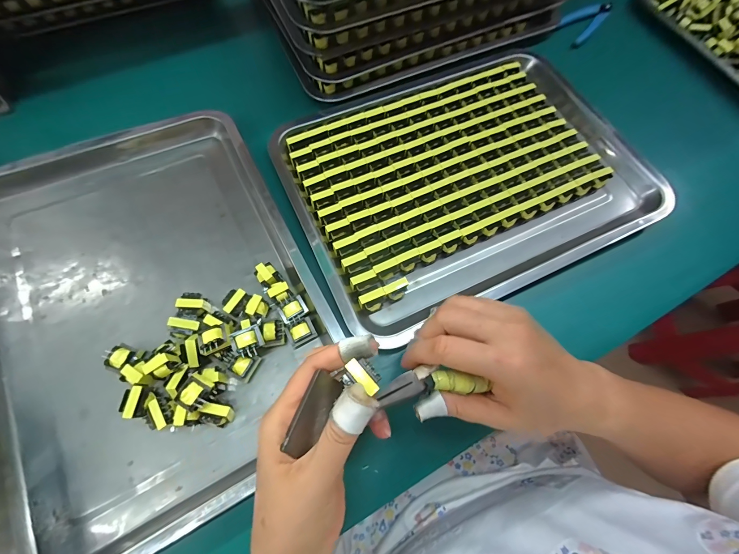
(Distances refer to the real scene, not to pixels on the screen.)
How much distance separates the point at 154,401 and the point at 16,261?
0.212 m

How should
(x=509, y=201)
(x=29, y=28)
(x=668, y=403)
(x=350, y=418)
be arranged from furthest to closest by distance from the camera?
(x=29, y=28), (x=509, y=201), (x=668, y=403), (x=350, y=418)

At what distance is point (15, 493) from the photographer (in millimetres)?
241

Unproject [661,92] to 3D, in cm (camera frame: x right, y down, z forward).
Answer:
(48.1, -30.4, 52.2)

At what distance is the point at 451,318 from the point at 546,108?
33.8 cm

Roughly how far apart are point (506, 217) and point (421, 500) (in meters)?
0.296

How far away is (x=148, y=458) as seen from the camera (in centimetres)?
26.0

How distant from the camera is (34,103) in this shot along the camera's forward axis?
1.307ft

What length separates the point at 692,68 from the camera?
1.499ft

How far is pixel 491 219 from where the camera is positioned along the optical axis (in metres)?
0.326

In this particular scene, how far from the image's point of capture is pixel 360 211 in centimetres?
32.7

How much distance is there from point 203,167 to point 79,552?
0.358m

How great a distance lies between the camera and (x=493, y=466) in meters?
0.318

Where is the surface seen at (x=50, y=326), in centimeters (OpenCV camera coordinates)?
(-29.6, 4.6, 29.5)

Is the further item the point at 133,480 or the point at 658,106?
the point at 658,106

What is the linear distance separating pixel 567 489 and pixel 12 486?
42.6 cm

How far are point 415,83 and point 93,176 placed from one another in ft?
1.305

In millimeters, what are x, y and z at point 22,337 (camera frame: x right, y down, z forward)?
(-314, 55, 287)

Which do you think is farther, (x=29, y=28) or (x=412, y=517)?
(x=29, y=28)

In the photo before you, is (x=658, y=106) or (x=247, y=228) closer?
(x=247, y=228)

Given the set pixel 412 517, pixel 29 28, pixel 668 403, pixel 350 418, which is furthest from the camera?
pixel 29 28

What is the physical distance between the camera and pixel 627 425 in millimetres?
219

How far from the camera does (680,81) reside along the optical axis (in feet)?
1.575
